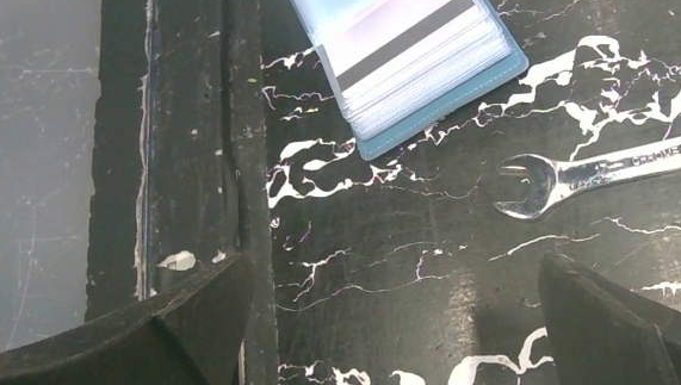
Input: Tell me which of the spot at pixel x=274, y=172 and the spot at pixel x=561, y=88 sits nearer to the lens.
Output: spot at pixel x=561, y=88
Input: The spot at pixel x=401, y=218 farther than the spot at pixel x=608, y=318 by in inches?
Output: 7.4
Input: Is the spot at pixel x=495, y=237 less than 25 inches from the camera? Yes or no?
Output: yes
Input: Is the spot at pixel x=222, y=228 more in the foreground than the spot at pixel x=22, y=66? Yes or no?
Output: yes
